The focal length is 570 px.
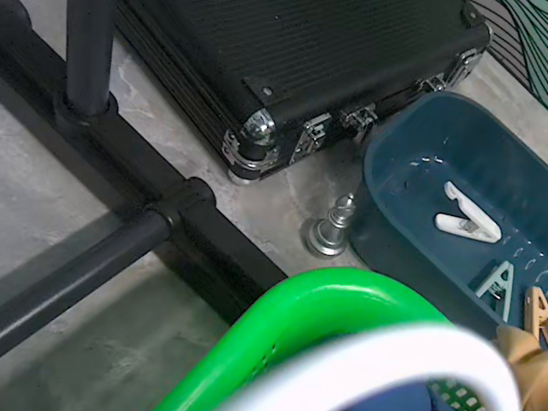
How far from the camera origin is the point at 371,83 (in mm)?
440

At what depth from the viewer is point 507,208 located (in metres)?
0.474

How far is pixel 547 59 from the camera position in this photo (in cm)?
65.4

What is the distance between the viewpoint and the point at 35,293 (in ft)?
1.062

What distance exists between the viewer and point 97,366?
344mm

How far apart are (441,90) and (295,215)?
17.7 cm

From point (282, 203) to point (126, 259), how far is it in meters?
0.125

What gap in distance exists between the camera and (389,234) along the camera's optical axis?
37.2 cm

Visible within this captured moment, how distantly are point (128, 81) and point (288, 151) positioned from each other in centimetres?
12.6

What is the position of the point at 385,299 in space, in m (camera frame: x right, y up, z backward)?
(0.060, -0.047, -0.294)

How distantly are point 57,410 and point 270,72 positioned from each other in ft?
0.753

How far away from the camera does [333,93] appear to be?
42.0 cm

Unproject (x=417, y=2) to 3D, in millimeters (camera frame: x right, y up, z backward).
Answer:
(132, 170, -513)

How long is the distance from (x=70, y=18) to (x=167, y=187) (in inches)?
3.70

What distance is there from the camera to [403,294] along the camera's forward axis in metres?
0.296

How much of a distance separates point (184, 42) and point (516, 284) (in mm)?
302

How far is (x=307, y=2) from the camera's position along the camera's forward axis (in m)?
0.463

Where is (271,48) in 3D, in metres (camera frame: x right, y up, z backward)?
(0.004, 0.101, -0.423)
